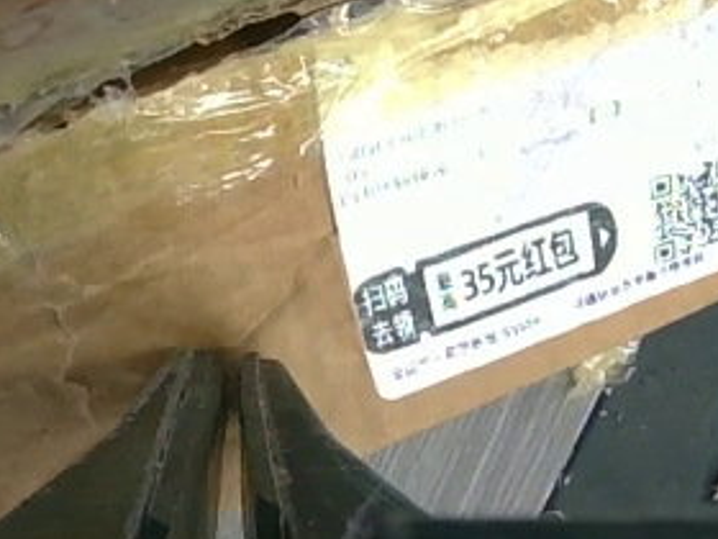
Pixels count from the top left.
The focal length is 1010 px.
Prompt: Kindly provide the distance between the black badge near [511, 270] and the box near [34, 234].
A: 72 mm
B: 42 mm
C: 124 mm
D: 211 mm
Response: A: 72 mm

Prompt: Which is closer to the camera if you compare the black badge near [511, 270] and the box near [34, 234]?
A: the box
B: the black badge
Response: A: the box

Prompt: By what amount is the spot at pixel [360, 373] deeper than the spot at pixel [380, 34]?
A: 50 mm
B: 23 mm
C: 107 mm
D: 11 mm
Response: B: 23 mm

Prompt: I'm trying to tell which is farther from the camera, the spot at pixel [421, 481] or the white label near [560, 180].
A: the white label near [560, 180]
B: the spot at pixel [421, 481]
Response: B: the spot at pixel [421, 481]

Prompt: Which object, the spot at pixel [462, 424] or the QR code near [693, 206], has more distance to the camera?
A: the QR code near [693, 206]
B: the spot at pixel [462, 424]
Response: B: the spot at pixel [462, 424]

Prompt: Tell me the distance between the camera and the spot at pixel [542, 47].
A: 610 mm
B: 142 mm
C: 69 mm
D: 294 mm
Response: B: 142 mm

